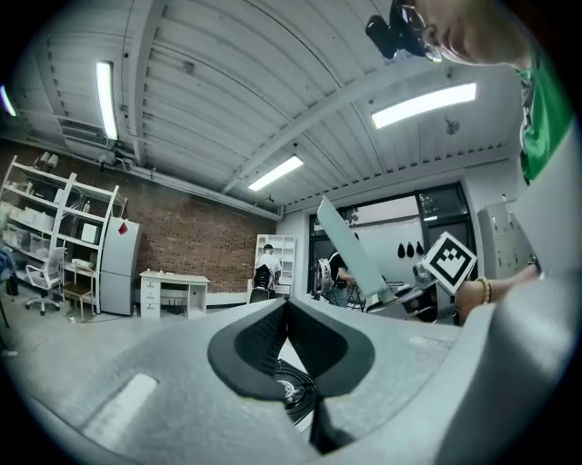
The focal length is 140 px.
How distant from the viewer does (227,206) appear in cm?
338.0

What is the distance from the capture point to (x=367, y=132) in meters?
1.520

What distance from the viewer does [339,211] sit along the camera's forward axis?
3400mm

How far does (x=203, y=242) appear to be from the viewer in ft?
9.357

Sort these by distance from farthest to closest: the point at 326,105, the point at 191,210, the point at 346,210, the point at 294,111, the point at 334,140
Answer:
the point at 346,210 → the point at 191,210 → the point at 334,140 → the point at 294,111 → the point at 326,105

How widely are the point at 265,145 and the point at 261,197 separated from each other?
75.81 inches

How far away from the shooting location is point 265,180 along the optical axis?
88.59 inches

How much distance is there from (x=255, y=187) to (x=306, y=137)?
1.274 metres

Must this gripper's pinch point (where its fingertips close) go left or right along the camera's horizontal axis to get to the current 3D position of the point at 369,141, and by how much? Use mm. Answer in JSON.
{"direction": "right", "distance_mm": 1186}

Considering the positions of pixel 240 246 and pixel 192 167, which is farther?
pixel 240 246

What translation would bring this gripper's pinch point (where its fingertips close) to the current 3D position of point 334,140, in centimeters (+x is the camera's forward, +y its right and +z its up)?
(165.2, 65.4, 138.6)

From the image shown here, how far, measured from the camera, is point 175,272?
2.322m

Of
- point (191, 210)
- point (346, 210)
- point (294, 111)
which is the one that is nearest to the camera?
point (294, 111)

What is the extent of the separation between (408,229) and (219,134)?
372.5cm

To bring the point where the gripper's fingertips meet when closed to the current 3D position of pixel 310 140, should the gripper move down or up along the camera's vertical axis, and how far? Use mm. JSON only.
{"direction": "up", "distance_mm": 1375}

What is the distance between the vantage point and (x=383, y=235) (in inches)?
101.30

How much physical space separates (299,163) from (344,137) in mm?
773

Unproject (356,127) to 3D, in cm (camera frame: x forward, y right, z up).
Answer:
(148.6, 91.0, 138.9)

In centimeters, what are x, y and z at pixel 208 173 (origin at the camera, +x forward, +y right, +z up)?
(262.1, -174.3, 123.5)

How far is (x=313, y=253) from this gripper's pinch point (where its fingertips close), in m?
3.680

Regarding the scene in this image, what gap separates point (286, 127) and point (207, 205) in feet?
8.275

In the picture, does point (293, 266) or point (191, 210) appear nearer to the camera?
point (191, 210)

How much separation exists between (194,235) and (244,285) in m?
1.797

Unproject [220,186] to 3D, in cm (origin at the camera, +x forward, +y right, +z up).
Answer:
(312.9, -170.1, 109.5)

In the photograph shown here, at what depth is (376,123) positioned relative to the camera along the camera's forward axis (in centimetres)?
105.5

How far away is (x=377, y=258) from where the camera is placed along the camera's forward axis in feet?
8.426
